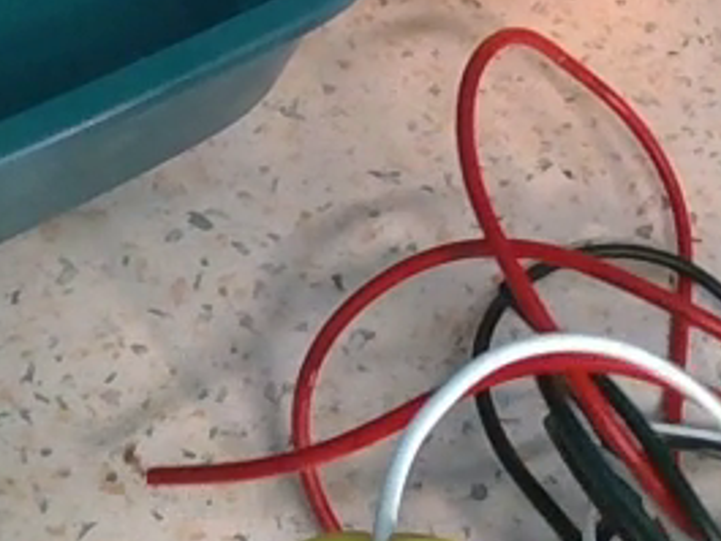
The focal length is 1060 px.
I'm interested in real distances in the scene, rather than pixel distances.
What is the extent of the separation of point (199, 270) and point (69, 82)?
0.044 metres

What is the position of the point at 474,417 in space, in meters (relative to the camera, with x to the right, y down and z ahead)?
(0.022, 0.028, 0.208)

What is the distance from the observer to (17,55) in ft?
0.664

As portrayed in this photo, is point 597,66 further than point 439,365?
Yes

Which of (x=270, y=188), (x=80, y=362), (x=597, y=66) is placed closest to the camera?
(x=80, y=362)

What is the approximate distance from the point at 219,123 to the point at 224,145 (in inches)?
0.78

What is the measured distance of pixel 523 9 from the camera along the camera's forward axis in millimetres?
244

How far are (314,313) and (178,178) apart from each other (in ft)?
0.124

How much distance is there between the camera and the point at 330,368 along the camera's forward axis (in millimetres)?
203

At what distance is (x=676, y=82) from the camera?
0.249 m

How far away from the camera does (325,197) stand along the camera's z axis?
0.214 m

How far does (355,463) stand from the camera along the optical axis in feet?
0.650

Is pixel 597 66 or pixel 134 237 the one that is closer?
pixel 134 237

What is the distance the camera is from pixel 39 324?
19.1 centimetres

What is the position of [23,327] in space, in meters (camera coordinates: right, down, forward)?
(-0.060, 0.010, 0.190)

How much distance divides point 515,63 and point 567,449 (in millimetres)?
102

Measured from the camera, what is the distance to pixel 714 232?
23.7 cm

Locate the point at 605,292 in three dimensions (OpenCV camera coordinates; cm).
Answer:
(5.2, 0.4, 22.5)

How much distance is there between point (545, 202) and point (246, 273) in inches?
2.66

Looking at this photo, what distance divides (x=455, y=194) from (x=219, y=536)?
84 millimetres

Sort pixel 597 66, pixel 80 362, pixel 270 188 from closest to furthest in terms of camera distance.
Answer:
pixel 80 362 → pixel 270 188 → pixel 597 66

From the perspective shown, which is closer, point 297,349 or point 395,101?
point 297,349

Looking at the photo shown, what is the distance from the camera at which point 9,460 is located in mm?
182
